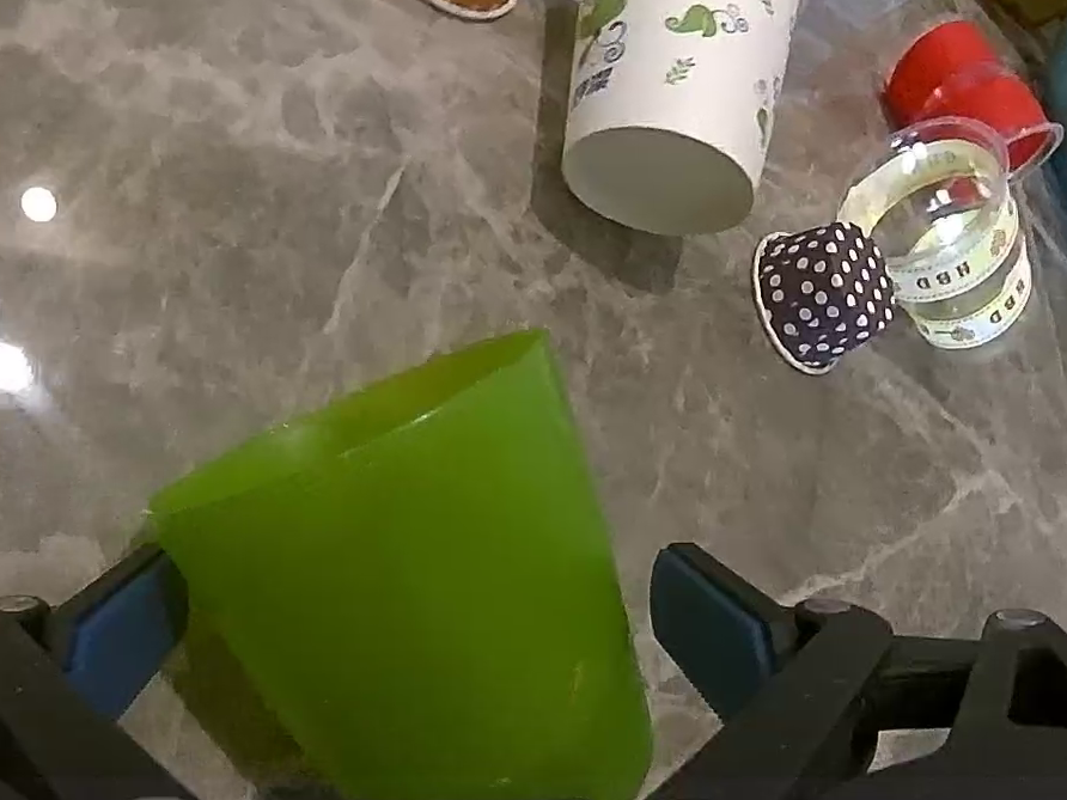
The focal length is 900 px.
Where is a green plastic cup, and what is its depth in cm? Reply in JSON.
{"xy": [419, 571], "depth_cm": 11.4}
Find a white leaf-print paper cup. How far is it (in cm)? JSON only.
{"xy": [676, 68], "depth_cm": 20.9}
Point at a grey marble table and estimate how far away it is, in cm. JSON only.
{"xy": [132, 80], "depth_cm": 19.2}
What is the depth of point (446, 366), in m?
0.169
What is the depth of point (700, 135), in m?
0.205
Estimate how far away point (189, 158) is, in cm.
19.3
